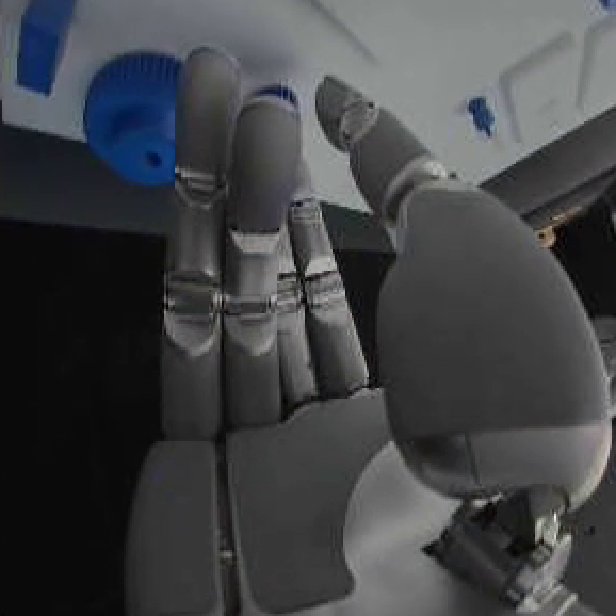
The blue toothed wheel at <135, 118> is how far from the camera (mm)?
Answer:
94
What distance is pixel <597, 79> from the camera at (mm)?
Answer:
111
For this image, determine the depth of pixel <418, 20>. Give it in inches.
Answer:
3.3
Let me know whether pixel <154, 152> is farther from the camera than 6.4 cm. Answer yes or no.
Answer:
yes
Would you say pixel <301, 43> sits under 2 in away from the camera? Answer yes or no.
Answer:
no
